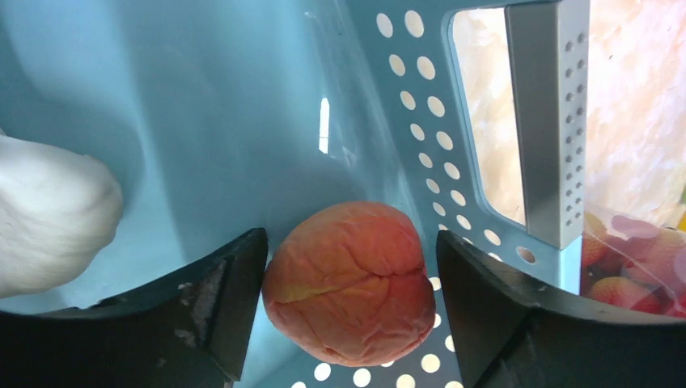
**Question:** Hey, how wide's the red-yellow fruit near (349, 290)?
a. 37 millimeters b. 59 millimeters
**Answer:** b. 59 millimeters

